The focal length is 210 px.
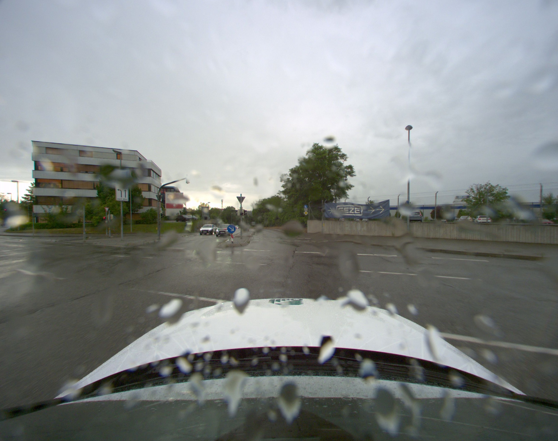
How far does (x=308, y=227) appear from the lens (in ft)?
79.2

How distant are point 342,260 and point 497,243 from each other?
1006 centimetres

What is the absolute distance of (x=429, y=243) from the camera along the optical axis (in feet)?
37.7

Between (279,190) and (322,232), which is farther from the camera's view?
(279,190)

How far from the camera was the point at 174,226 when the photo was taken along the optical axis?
136 ft

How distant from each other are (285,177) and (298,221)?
9.56m

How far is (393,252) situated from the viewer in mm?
9566

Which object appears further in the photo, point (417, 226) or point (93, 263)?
point (417, 226)

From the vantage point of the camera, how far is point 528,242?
10835 millimetres

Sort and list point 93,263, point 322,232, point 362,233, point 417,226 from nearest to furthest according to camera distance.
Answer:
point 93,263
point 417,226
point 362,233
point 322,232

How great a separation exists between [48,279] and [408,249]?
46.0 ft

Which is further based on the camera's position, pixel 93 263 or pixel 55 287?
pixel 93 263

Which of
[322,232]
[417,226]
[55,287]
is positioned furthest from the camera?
[322,232]

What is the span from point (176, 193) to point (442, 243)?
81.6 meters

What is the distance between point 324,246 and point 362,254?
302cm

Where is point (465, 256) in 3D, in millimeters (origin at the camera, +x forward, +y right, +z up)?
(8566, 7511, -1503)

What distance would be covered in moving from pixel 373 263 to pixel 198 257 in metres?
7.27

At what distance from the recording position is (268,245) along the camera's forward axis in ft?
43.2

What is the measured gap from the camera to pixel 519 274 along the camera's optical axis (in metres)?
5.61

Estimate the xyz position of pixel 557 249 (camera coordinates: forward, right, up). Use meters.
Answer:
(8.88, 11.70, -1.27)

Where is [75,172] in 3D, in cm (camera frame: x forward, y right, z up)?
(4078, -4045, 909)

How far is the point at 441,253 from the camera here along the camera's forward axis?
9.57 m

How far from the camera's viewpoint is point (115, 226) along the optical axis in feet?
115
